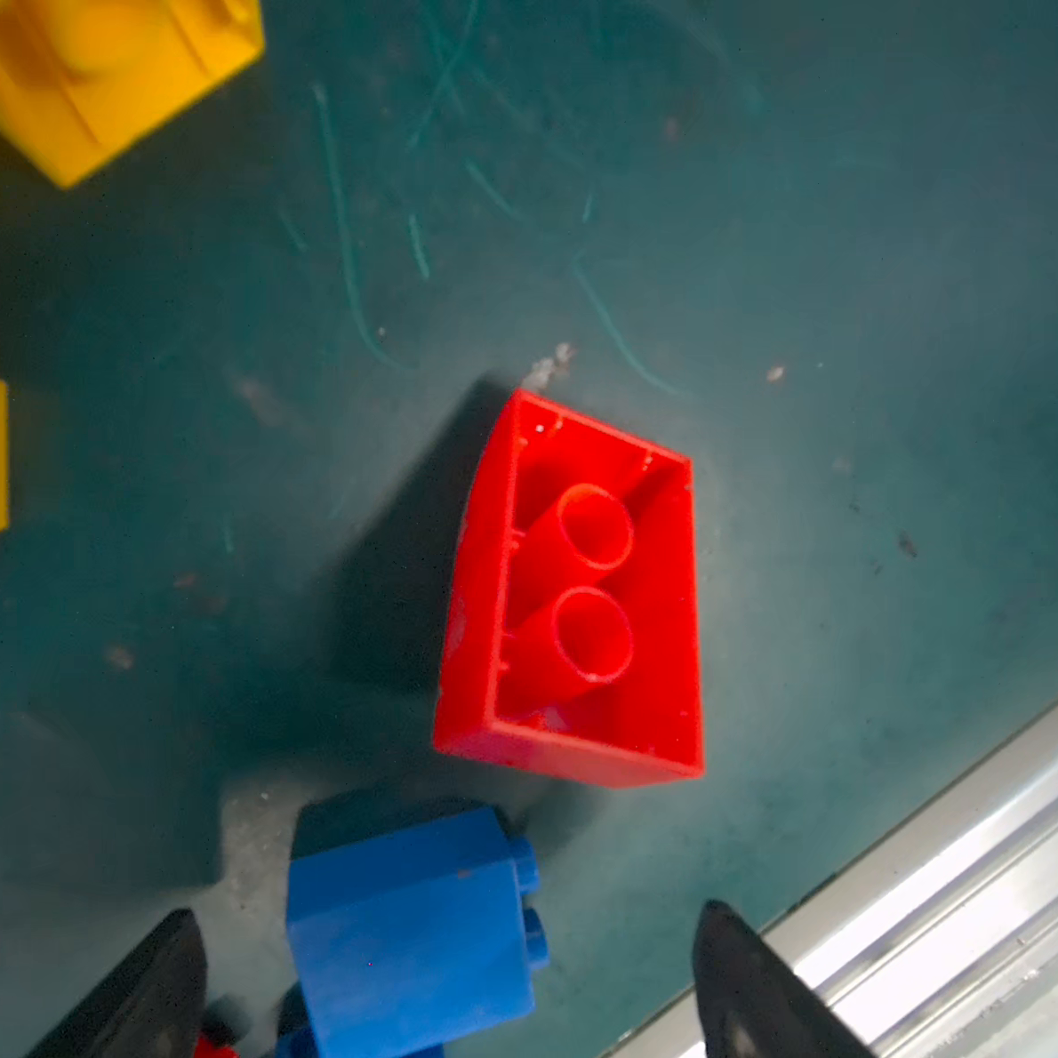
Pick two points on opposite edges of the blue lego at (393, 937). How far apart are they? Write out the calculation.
True size ~ 4.7 cm
Edge pixels: (288, 937), (545, 937)
Size in the image = 545 - 288 = 257 px
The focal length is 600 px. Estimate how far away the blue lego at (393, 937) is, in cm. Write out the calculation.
Depth = focal length * true size / size in the image = 600 * 4.7 / 257 = 11.0 cm
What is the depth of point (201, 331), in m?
0.086
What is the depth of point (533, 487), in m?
0.096
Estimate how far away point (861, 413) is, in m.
0.110
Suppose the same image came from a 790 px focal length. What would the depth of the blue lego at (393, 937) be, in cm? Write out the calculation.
Depth = focal length * true size / size in the image = 790 * 4.7 / 257 = 14.4 cm
